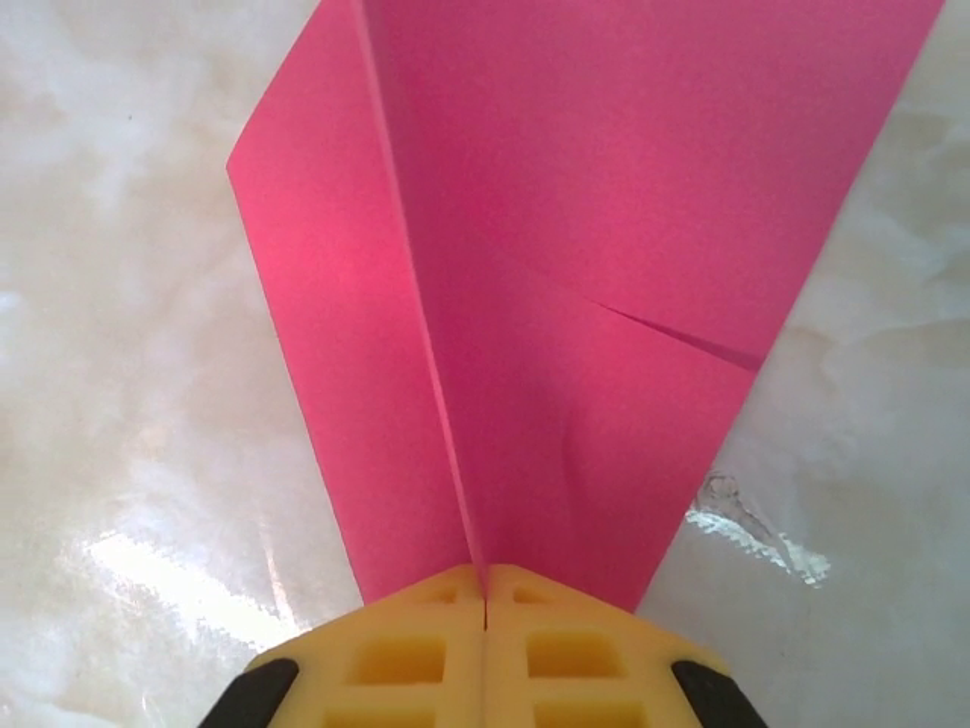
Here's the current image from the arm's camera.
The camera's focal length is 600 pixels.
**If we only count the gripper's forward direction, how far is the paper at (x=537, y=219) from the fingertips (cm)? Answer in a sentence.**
For the fingertips to be even with the paper at (x=537, y=219), the arm must advance 3.3 cm.

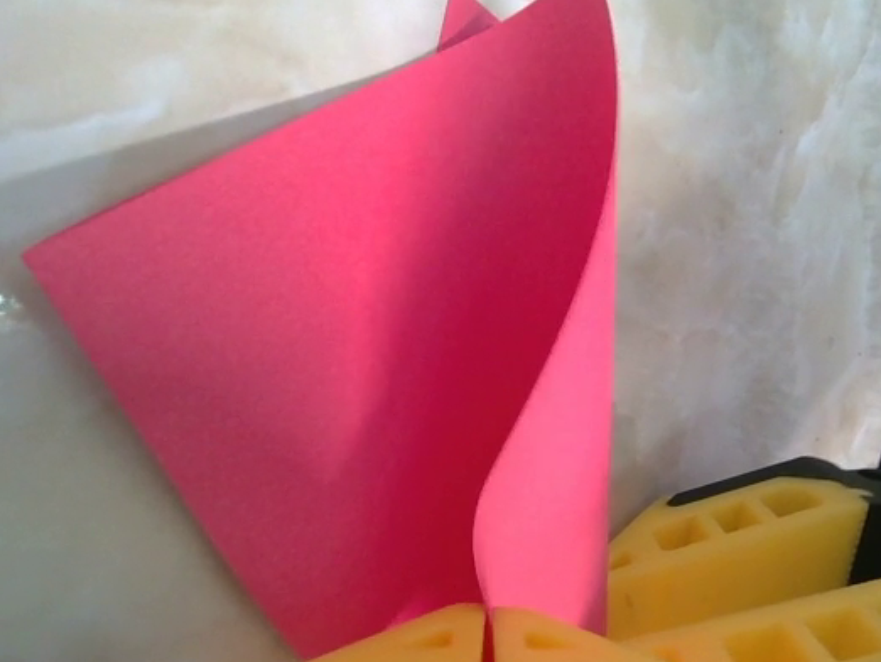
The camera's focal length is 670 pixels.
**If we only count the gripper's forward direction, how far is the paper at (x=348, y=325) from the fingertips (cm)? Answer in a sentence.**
For the fingertips to be even with the paper at (x=348, y=325), the arm must advance 1.4 cm.

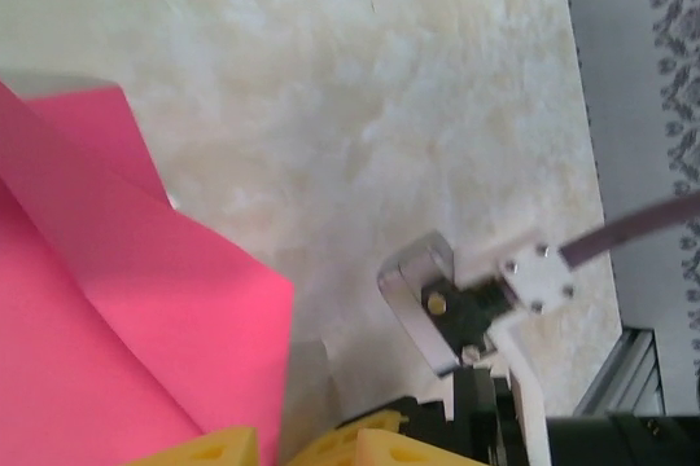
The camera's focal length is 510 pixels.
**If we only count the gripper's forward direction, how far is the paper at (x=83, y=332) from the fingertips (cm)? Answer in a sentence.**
For the fingertips to be even with the paper at (x=83, y=332), the arm must advance 6.6 cm.

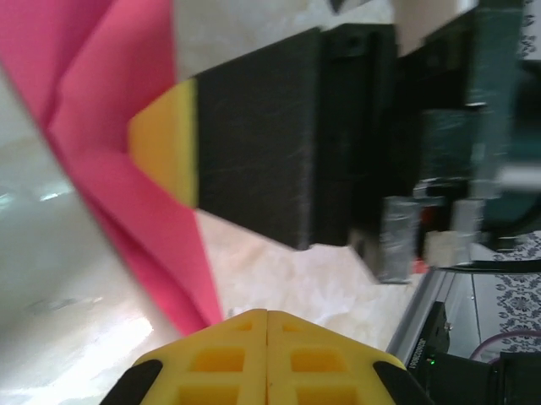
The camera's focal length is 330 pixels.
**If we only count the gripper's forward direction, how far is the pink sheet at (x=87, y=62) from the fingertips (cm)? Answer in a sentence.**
For the fingertips to be even with the pink sheet at (x=87, y=62), the arm must advance 5.1 cm.

